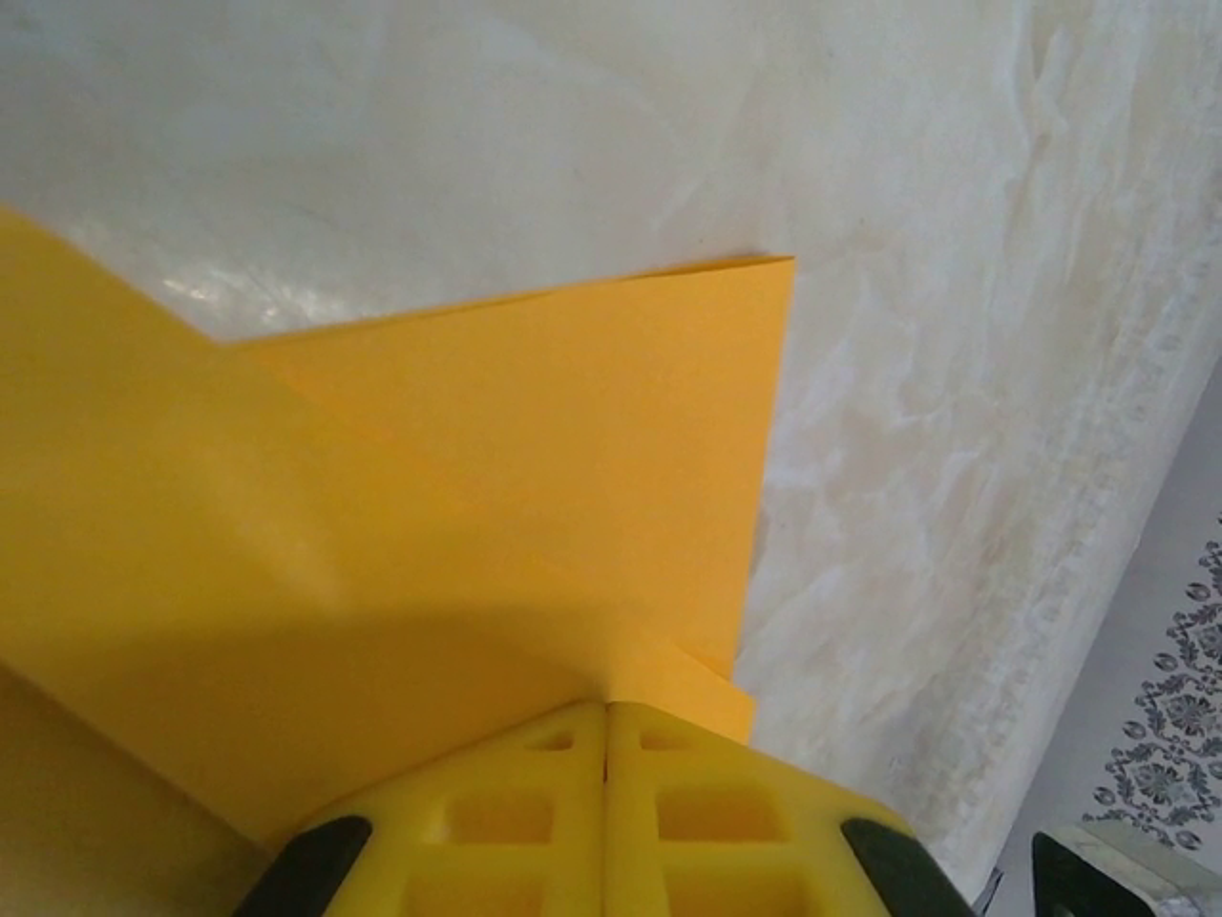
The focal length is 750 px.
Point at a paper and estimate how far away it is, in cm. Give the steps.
Location: (287, 610)
Edges: (185, 790), (397, 434)
Apparent size = √((397 − 185)² + (790 − 434)²) = 414 px
Physical size ≈ 3.2 cm
Depth = focal length × physical size / apparent size = 750 × 3.2 / 414 = 5.8 cm
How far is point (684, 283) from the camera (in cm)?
7.8
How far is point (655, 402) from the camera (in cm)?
8.1
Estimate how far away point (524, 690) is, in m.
0.080
